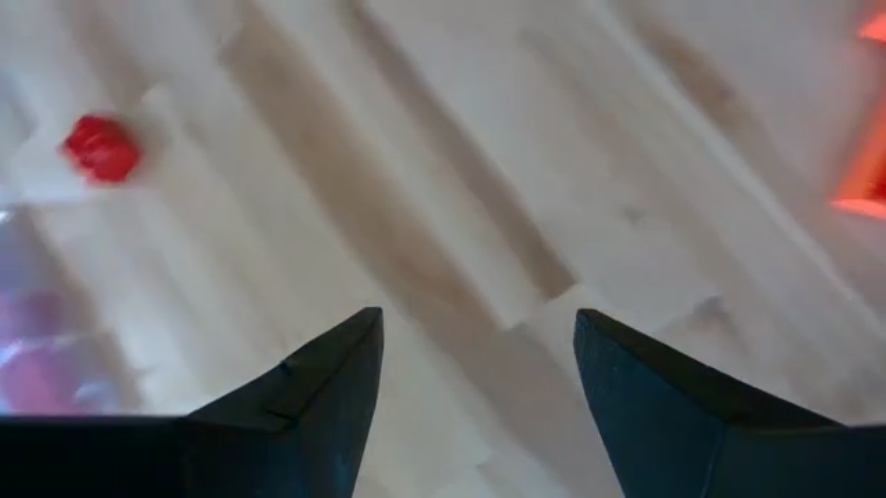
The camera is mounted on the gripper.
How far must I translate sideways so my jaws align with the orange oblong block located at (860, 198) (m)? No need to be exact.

Right by 0.16 m

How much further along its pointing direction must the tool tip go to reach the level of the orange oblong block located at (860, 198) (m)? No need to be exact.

0.09 m

